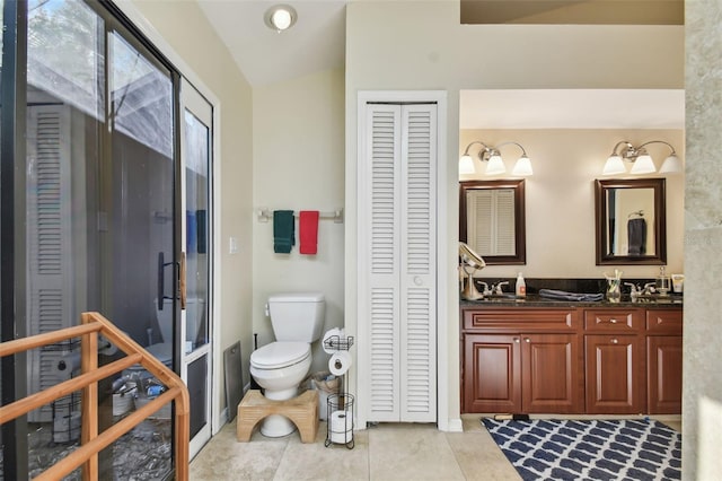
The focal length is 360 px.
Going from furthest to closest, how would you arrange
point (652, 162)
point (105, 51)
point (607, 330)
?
point (652, 162), point (607, 330), point (105, 51)

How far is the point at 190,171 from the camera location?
2.10 m

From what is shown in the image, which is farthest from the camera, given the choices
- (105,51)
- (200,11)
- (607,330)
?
(607,330)

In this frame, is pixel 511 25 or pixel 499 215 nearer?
pixel 511 25

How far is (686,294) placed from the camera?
0.62m

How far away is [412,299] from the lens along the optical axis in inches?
95.3

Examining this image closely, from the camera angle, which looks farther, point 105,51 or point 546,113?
point 546,113

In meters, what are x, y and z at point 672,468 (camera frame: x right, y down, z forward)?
(1.72, 1.25, 1.96)

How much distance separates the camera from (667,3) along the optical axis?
8.59ft

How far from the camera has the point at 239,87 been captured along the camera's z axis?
108 inches

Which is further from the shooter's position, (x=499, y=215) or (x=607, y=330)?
(x=499, y=215)

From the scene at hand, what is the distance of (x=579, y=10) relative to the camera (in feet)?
8.74

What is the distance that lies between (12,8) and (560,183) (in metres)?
3.41

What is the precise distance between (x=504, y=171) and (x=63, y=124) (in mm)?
2888

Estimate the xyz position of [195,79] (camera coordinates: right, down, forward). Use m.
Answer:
(-0.95, -0.93, 2.05)

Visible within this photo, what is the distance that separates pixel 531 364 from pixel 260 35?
116 inches

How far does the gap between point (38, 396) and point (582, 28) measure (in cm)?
328

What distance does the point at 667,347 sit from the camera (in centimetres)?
246

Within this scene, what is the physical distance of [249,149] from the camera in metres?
2.95

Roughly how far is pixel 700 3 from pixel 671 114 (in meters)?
2.94

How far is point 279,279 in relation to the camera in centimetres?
302

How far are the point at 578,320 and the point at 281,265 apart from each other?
2284mm

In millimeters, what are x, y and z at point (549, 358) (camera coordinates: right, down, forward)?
(1318, 823, 2484)
